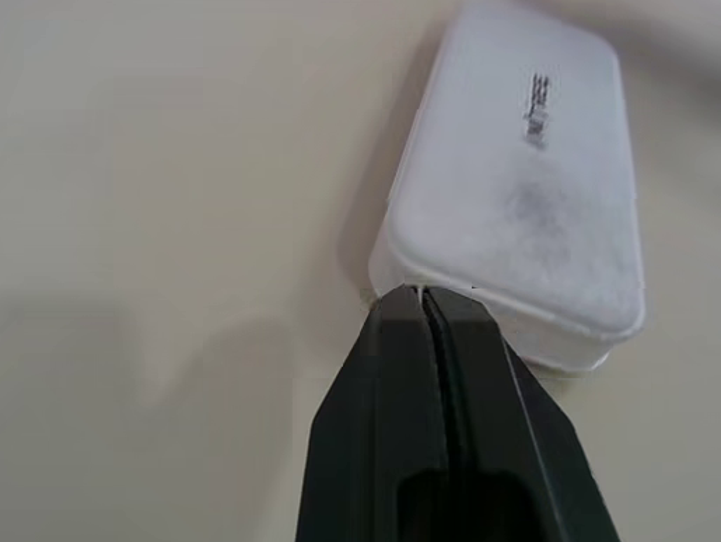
Quick one: depth of the box at <529, 167>? No need to be exact. 0.17 metres
How far is pixel <410, 371> from me, looking through this camera? No need to be exact. 0.07 metres
Estimate depth: pixel <559, 261>. No need to be exact. 0.15 metres
